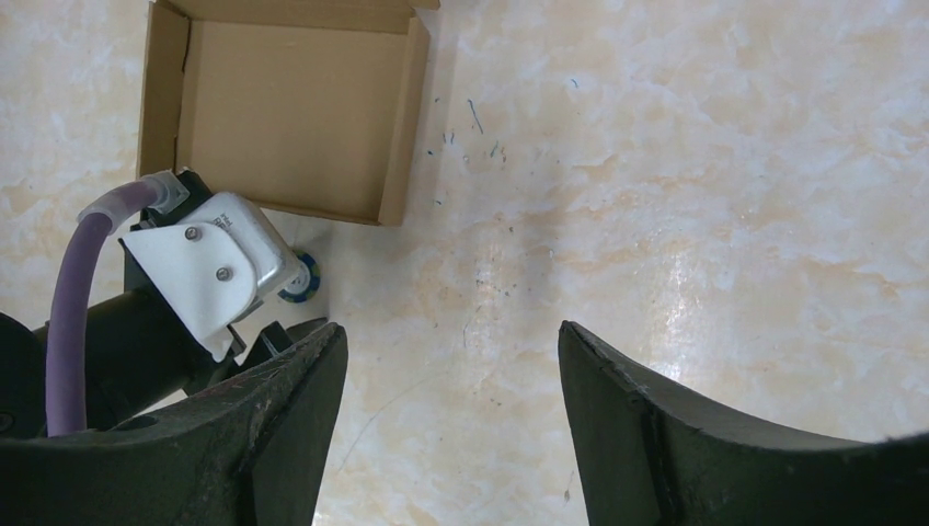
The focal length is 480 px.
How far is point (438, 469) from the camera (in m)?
0.338
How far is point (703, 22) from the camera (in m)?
0.280
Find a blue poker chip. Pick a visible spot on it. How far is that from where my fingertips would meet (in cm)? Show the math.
Where the fingertips would meet: at (452, 331), depth ≈ 14.9 cm
Blue poker chip: at (305, 289), depth ≈ 35.2 cm
Forward = object depth - fingertip depth = 35.2 - 14.9 = 20.3 cm
Right of the fingertips ≈ -11.5 cm
Down from the fingertips ≈ -0.3 cm
Straight-line distance = √(forward² + right² + down²) = √(20.3² + (-11.5)² + (-0.3)²) = 23.3 cm
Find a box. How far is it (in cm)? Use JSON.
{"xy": [282, 84], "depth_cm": 34.6}
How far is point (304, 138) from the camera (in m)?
0.344
